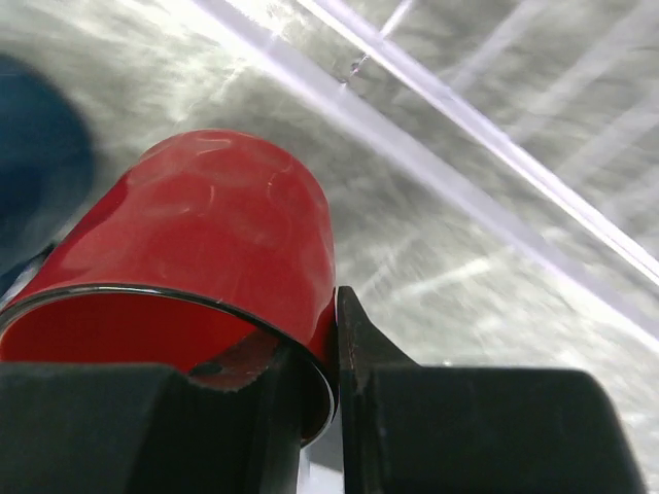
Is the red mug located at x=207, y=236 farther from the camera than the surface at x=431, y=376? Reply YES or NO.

YES

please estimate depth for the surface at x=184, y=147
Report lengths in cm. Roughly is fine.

14 cm

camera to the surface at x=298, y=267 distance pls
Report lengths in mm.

112 mm

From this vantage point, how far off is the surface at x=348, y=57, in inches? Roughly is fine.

6 in

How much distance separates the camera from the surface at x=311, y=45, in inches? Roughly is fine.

6 in

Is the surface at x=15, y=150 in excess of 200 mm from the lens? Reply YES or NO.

NO

